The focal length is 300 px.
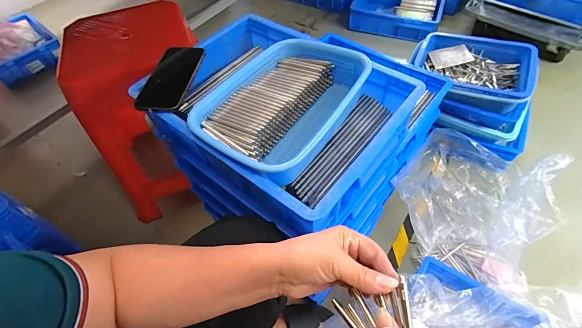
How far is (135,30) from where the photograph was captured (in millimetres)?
727

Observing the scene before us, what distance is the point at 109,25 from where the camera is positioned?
73.2 cm

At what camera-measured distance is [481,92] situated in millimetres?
833

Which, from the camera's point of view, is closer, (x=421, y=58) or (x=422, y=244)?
(x=422, y=244)

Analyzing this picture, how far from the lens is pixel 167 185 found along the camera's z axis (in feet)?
2.80

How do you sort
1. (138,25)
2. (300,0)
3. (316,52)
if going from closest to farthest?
(316,52) → (138,25) → (300,0)

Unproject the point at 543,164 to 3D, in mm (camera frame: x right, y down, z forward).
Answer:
(573, 1, 679)

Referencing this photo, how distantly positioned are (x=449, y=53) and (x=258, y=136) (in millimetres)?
783

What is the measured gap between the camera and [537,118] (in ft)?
3.50

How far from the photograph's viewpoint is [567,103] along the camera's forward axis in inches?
43.90

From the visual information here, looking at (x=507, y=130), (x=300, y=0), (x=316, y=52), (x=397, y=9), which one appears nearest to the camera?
(x=316, y=52)

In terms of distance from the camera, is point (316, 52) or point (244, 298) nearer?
point (244, 298)

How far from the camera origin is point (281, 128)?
0.51 m

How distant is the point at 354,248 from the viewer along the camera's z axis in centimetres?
31.1

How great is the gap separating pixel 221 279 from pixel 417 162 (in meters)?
0.73

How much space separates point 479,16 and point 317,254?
4.678 ft

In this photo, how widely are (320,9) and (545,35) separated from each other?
1.04 metres

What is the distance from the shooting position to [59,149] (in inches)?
46.10

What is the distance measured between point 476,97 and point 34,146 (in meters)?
1.51

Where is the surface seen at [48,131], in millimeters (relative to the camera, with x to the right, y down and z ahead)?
(-893, -119, 1129)

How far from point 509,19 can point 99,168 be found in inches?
65.44

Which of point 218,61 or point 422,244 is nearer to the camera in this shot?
point 218,61

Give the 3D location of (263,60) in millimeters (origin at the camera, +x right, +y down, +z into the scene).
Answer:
(-51, -191, 561)
